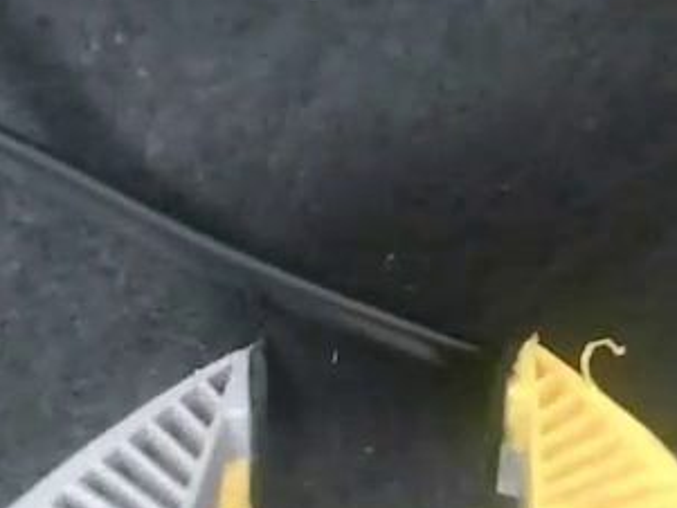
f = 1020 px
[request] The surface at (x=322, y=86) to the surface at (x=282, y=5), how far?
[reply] 0.9 cm
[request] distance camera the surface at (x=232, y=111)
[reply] 10.2 cm
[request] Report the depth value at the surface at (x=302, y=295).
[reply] 11.1 cm
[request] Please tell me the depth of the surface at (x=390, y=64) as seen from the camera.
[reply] 10.0 cm
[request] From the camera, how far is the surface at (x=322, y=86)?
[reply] 10.1 cm
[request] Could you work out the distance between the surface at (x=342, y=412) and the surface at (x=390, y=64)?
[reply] 4.2 cm
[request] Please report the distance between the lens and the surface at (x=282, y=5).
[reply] 9.8 cm
